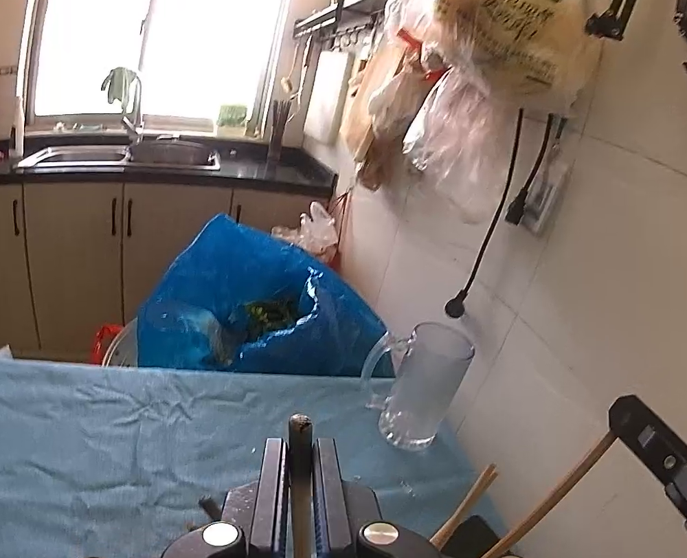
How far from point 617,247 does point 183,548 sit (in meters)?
0.561

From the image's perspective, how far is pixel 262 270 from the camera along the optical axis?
809 mm

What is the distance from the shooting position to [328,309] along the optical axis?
70.5 centimetres

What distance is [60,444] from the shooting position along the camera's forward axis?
0.362m

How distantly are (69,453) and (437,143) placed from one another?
67.6 centimetres

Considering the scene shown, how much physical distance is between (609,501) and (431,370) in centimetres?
30.1

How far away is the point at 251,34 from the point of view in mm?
1681

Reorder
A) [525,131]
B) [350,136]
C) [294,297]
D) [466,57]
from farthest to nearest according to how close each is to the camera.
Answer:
1. [350,136]
2. [294,297]
3. [525,131]
4. [466,57]

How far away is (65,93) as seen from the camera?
60.03 inches

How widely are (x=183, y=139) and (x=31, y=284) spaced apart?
0.864 m

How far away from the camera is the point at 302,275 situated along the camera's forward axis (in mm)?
822

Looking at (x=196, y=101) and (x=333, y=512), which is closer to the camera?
(x=333, y=512)

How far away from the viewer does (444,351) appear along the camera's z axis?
47.5 cm

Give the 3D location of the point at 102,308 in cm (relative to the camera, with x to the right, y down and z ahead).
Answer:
(-88.7, 8.8, 138.0)

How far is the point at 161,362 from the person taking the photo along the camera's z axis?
2.216 feet

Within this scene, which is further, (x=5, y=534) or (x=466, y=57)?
(x=466, y=57)

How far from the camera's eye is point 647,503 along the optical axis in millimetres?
349

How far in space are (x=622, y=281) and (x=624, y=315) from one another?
43 mm

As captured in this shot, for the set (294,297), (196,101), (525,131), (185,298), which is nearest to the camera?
(525,131)

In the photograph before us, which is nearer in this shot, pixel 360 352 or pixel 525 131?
pixel 525 131

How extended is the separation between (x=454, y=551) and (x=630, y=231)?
0.433 meters

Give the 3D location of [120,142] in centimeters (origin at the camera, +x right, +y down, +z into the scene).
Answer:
(-93.9, -62.8, 158.7)

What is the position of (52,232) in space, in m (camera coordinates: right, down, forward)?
(-0.982, -0.196, 1.194)
